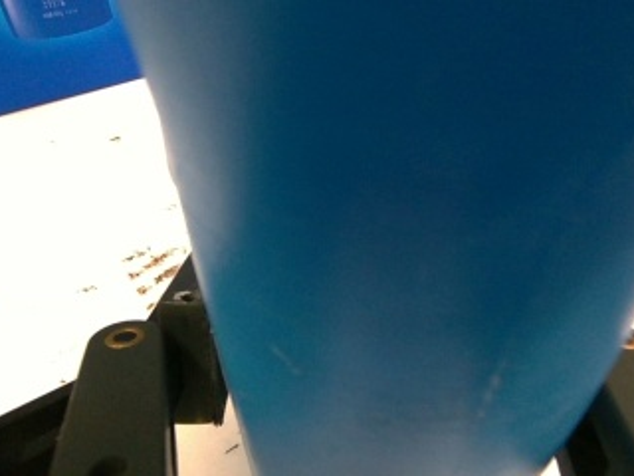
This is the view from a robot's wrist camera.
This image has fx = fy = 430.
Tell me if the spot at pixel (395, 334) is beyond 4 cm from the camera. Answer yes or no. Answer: yes
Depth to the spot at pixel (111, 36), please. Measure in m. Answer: 0.322
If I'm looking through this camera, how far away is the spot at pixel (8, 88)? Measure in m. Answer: 0.301
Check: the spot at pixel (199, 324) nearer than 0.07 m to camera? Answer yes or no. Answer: no
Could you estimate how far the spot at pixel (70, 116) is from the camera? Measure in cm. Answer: 30.8
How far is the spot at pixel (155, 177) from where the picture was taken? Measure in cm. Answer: 25.4
